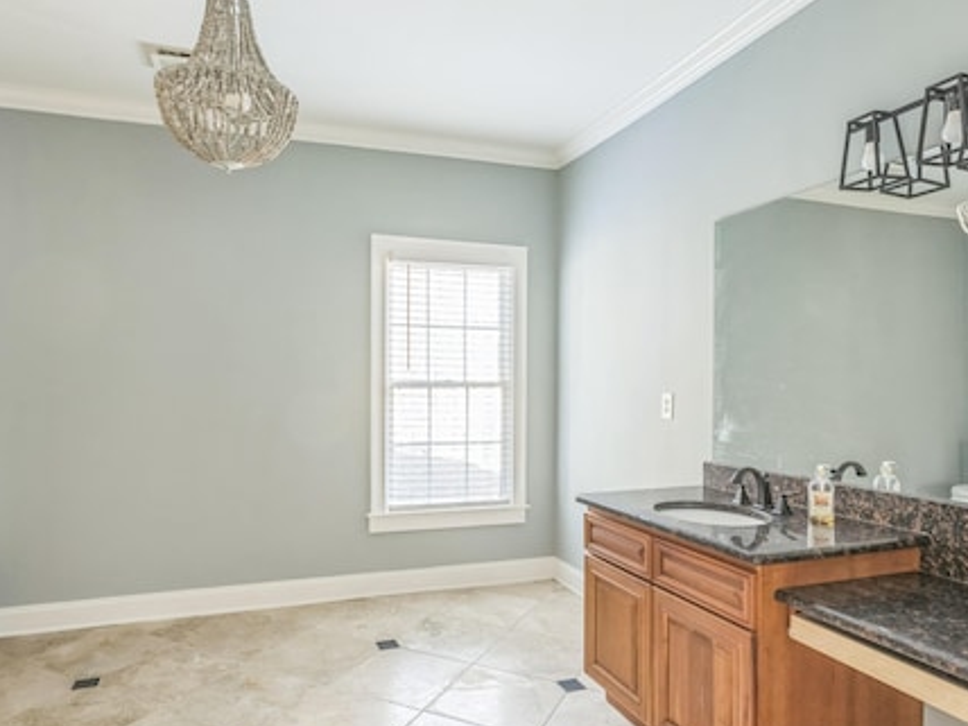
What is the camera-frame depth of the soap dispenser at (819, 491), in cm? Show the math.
Edges: (821, 464), (820, 525)
Real size across the view ≈ 20.1 cm
Size in the image = √((821 − 820)² + (525 − 464)²) = 61 px
Focal length ≈ 650 px
Depth = focal length × real size ÷ size in the image = 650 × 20.1 ÷ 61 = 214.2 cm
